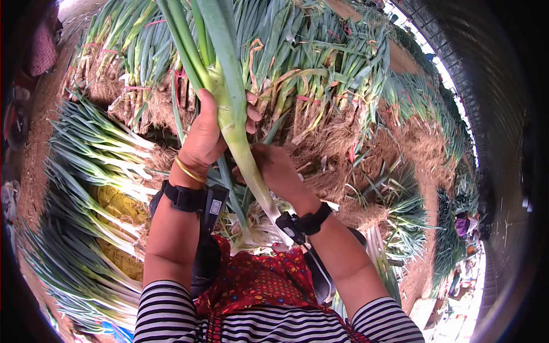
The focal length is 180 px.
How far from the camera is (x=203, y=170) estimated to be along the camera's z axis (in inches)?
10.19

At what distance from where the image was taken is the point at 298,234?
31.3 cm

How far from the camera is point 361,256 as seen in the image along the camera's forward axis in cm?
25.4

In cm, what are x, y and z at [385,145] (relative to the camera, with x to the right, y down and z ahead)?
(102.6, -19.2, 126.5)

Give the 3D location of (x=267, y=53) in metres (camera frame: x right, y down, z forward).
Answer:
(0.002, -0.444, 0.582)

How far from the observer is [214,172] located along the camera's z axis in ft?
2.197

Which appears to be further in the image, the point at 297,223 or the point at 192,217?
the point at 297,223

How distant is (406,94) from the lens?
1.356m

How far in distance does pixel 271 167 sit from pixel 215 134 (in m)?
0.107

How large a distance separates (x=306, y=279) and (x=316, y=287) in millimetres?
46

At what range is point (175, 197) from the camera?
0.232 meters

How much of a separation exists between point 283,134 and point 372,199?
0.856 m

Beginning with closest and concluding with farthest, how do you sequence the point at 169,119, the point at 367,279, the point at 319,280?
1. the point at 367,279
2. the point at 319,280
3. the point at 169,119

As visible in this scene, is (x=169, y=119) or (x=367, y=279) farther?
(x=169, y=119)

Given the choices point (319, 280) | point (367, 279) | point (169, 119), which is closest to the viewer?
point (367, 279)

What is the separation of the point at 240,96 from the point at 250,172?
0.389 ft

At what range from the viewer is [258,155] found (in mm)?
293

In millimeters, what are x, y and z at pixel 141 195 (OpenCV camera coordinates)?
(-555, 124, 624)

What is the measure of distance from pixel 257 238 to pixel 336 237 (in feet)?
1.493

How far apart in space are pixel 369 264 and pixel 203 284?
351mm

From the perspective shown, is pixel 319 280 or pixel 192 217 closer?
pixel 192 217

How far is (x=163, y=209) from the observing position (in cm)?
22.7

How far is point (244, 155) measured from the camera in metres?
0.250
